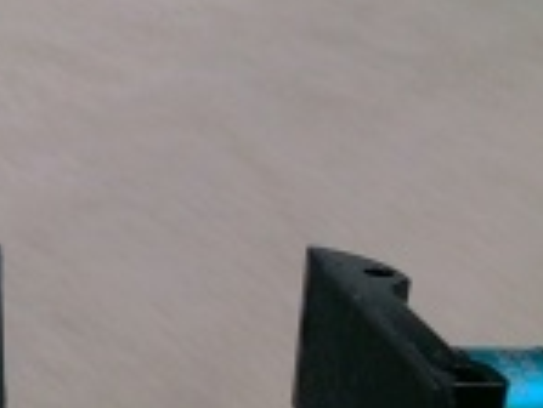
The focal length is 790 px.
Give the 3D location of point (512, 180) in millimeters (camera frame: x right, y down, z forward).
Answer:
(70, -6, 267)

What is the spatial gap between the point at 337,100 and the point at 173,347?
0.117 meters

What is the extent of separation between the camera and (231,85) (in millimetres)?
272

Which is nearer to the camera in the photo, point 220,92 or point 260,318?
point 260,318

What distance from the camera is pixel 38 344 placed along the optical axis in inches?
7.32

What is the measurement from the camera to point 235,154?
9.79 inches

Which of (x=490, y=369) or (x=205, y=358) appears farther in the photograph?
(x=205, y=358)

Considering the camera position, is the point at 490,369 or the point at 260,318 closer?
the point at 490,369

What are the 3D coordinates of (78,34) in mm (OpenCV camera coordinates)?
(-68, -60, 276)

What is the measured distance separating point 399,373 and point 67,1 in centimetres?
24.1

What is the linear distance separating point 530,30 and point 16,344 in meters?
0.233

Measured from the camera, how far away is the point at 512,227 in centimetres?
25.2

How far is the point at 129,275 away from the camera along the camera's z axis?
8.17 inches

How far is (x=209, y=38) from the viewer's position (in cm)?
28.9

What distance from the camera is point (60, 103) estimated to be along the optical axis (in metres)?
0.249

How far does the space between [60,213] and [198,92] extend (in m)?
0.072

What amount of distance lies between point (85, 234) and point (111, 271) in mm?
14

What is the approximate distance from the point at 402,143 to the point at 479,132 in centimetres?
2.8

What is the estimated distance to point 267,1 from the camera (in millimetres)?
312

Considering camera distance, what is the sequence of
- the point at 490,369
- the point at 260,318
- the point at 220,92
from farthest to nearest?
the point at 220,92 → the point at 260,318 → the point at 490,369

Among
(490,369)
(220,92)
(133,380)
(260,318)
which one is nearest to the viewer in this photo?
(490,369)

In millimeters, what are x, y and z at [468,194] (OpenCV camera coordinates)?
(56, -2, 258)

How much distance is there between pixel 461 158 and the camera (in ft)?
0.884
